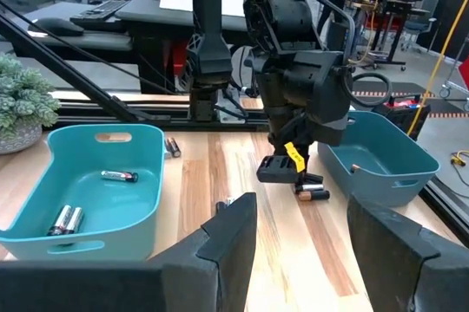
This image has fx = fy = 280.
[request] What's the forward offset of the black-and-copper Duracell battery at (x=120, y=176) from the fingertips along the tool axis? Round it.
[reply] ~0.28 metres
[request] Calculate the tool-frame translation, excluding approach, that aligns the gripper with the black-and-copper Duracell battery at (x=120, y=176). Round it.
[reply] left by 0.24 metres, then down by 0.12 metres
